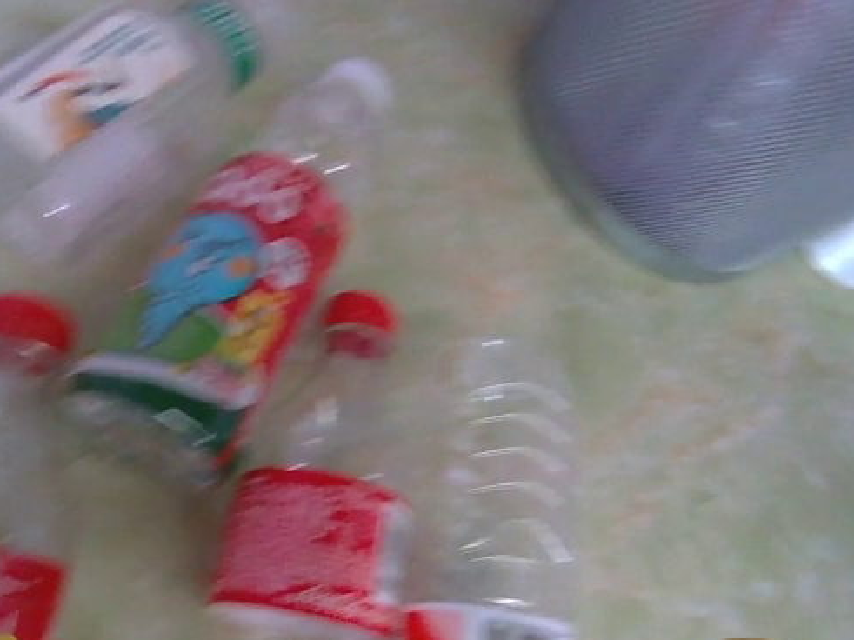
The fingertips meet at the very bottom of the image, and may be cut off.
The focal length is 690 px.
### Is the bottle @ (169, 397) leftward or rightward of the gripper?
Left, I think.

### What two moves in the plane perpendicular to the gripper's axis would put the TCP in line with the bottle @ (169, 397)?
Move 0.060 m to the left and 0.024 m down.

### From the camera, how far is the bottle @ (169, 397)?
That's 0.207 m.

